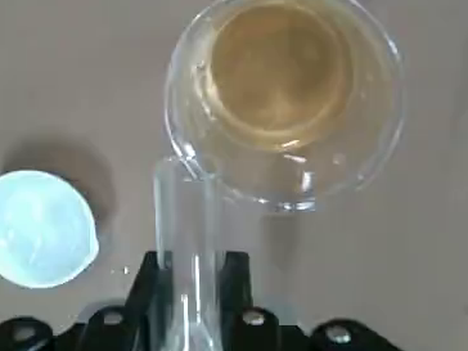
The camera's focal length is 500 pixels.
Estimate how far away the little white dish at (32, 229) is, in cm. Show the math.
Real span ~ 6.6 cm
Edge pixels: (6, 174), (61, 284)
Span in pixels = sqrt((61 - 6)**2 + (284 - 174)**2) = 123 px
Depth = focal length * real span / span in pixels = 500 * 6.6 / 123 = 26.8 cm
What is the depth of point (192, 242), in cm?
18.9
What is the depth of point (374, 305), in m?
0.29
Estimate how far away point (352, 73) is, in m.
0.25
